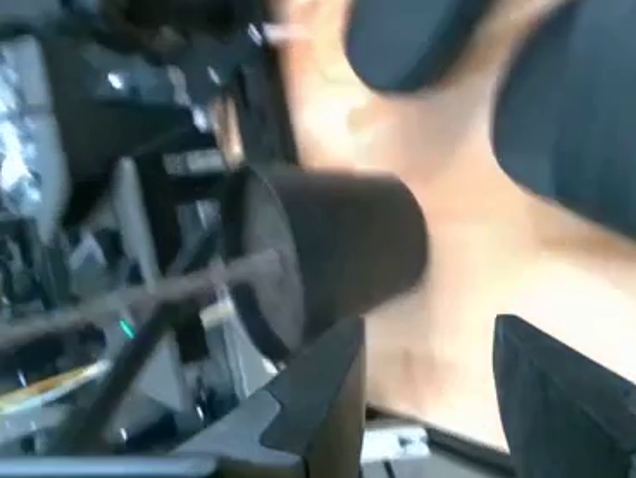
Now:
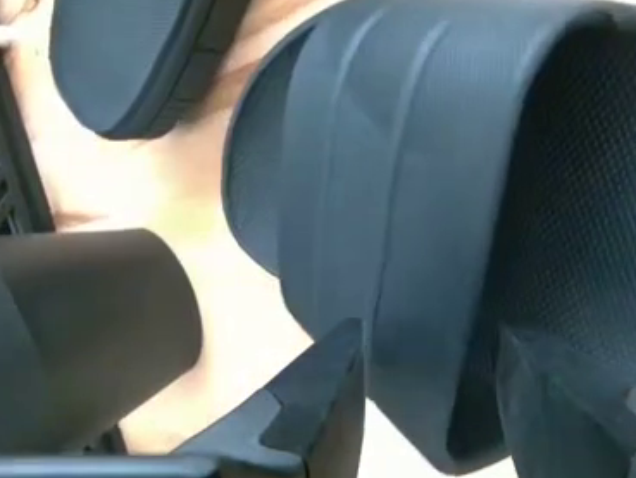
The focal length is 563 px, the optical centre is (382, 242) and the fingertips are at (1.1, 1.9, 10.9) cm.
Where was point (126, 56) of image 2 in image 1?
[410, 27]
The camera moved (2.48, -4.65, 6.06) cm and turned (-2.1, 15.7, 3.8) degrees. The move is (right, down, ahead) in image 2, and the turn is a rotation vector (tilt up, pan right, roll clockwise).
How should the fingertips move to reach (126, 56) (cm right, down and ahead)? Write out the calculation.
In image 1: (410, 27)
Lens distortion: small
Without the rotation = (410, 27) rotated by (2.1, -15.7, -3.8) degrees = (237, 0)
Shift in x = 237 - 126 = 111 px
Pixels from centre = 237 - 382 = -145 px
Depth = (focal length * move right - pixels from centre * move ahead) / shift = (563 * 2.48 - (-145) * 6.06) / 111 = (1396.24 - (-878.7)) / 111 = 2274.94 / 111 = 20.5 cm
Right of the camera = (x - centre x) * depth / focal length = (126 - 382) * 20.5 / 563 = -9.3 cm
Down from the camera = (y - centre y) * depth / focal length = (56 - 242) * 20.5 / 563 = -6.8 cm
Offset = (right, down, depth) - fingertips = (-9.3, -6.8, 20.5) - (1.1, 1.9, 10.9) = (-10.4, -8.7, 9.6) cm
If I closed now, would that point be between the fingertips? no
